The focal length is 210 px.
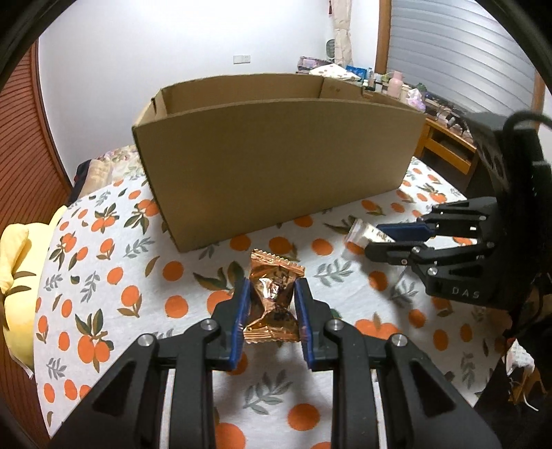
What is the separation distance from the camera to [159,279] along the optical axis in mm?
164

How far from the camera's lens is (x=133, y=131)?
9.6cm

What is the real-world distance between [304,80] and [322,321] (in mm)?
396

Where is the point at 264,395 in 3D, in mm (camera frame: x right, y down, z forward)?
(-7, 107, 106)

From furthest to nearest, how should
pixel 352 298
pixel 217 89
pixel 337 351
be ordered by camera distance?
pixel 217 89
pixel 352 298
pixel 337 351

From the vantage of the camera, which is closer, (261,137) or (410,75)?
(261,137)

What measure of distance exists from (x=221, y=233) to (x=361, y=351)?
0.154m

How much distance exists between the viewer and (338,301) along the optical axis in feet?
0.517

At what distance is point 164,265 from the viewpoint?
174mm

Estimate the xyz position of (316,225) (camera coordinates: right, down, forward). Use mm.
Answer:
(43, -4, 215)

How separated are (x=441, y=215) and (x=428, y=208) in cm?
11.8

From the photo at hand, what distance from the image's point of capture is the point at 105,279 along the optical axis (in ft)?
0.511

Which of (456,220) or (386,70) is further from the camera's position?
(386,70)

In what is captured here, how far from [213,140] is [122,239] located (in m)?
0.162

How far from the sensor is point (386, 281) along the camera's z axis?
16.9 centimetres

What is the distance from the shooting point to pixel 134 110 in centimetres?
134.5

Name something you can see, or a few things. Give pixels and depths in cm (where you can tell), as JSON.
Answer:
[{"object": "open cardboard box", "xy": [276, 165], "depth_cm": 15.9}, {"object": "cluttered wooden shelf", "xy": [445, 127]}, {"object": "copper foil snack packet", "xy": [272, 296], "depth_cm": 11.8}]

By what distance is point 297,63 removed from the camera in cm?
173.9
